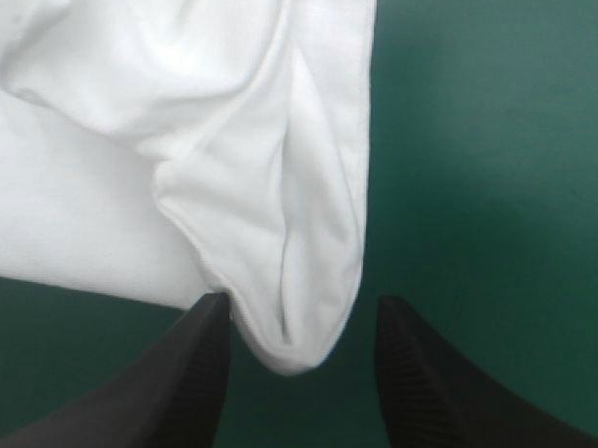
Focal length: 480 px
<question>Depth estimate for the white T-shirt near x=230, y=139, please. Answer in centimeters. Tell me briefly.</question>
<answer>About 11.6 centimeters.</answer>
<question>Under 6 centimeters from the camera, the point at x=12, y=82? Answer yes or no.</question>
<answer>No</answer>
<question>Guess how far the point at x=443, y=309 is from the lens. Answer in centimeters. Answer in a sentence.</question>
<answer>I'd say 14.3 centimeters.</answer>
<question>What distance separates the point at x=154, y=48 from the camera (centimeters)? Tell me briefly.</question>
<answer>Looks like 11.0 centimeters.</answer>
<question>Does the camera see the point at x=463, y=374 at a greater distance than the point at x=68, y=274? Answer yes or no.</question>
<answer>No</answer>
